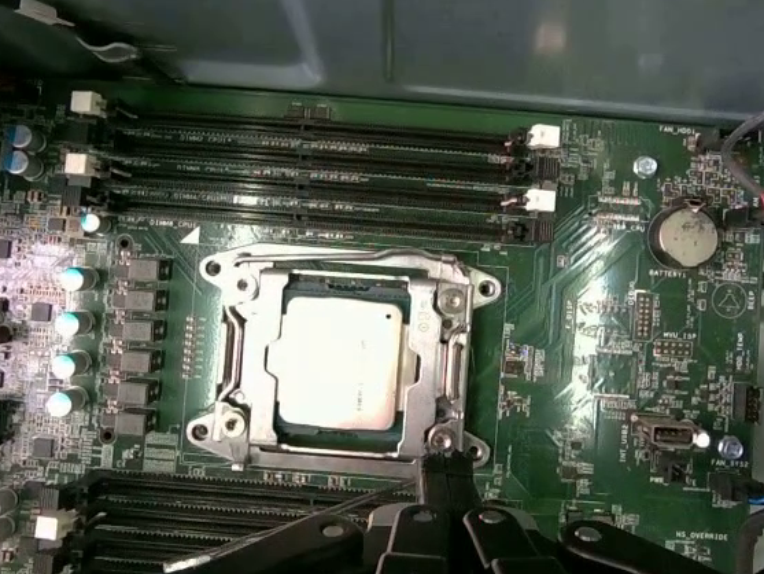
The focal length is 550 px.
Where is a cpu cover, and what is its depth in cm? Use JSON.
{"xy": [239, 335], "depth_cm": 18.1}
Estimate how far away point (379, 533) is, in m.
0.104
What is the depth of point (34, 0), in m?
0.145
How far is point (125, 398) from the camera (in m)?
0.179
